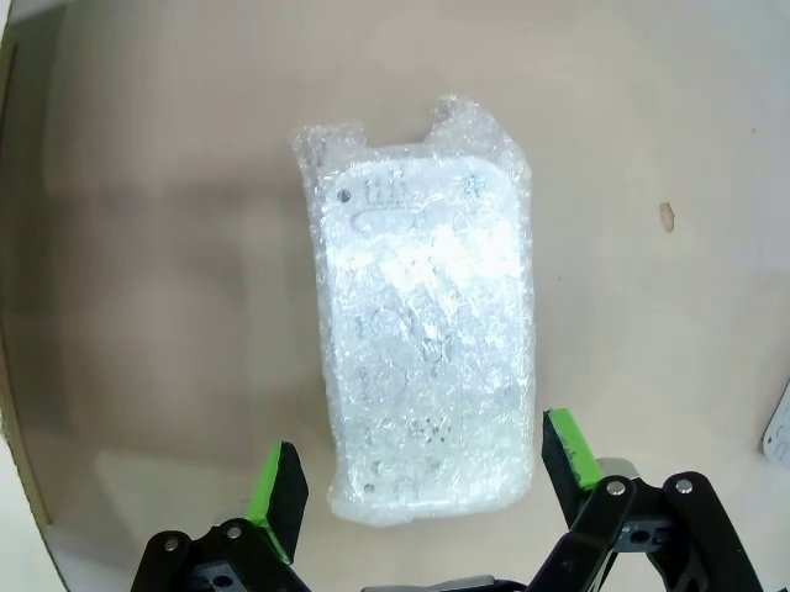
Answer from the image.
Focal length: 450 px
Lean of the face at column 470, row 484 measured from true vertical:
87°
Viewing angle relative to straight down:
9°
